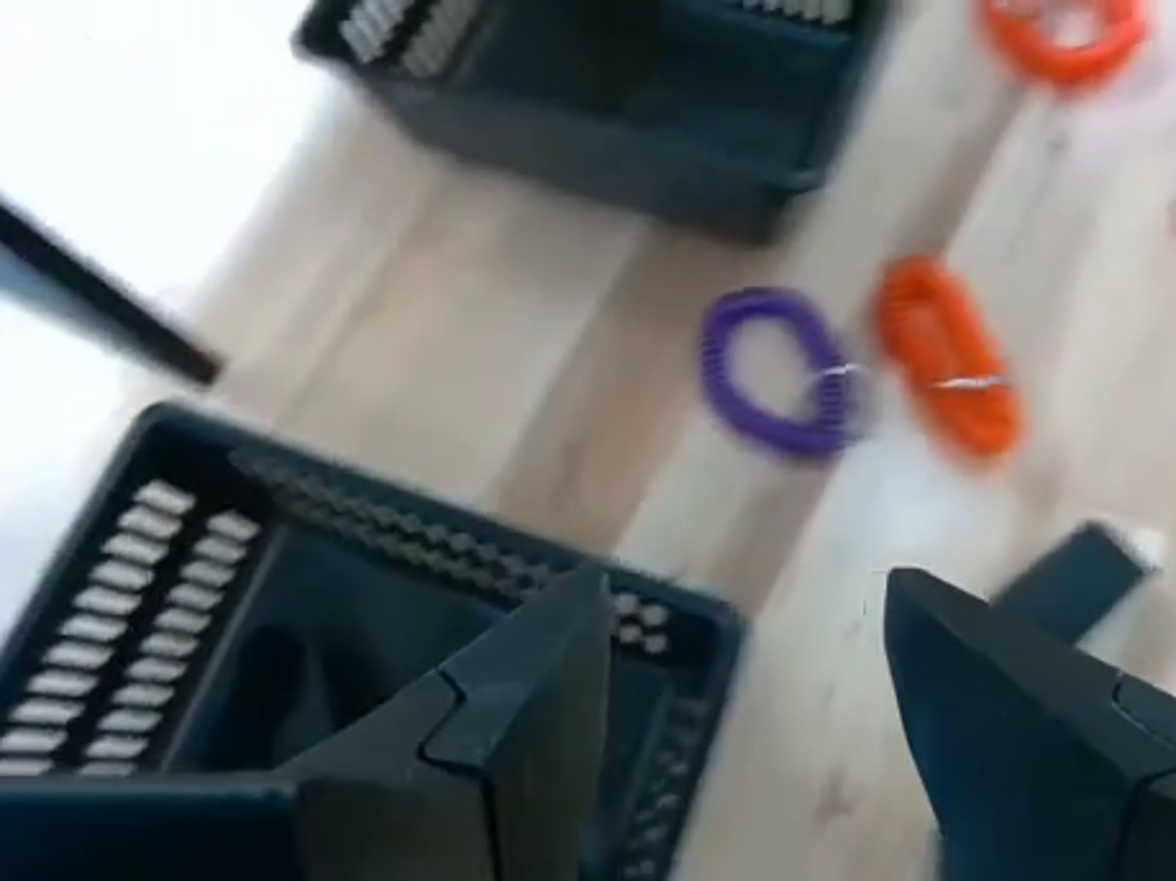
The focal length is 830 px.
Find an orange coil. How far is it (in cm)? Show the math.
Pixel: (931, 329)
Opposite edges: (896, 261), (993, 454)
Size in pixels = √((993 - 896)² + (454 - 261)²) = 216 px
Physical size ≈ 6.5 cm
Distance = focal length · physical size / size in pixels = 830 · 6.5 / 216 = 25.0 cm
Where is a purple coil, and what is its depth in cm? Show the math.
Pixel: (810, 436)
Opposite edges: (703, 372), (839, 372)
Size in pixels = 839 - 703 = 136 px
Physical size ≈ 3.9 cm
Distance = focal length · physical size / size in pixels = 830 · 3.9 / 136 = 23.8 cm
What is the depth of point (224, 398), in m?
0.26
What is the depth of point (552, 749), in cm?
7.6
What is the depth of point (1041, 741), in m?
0.07
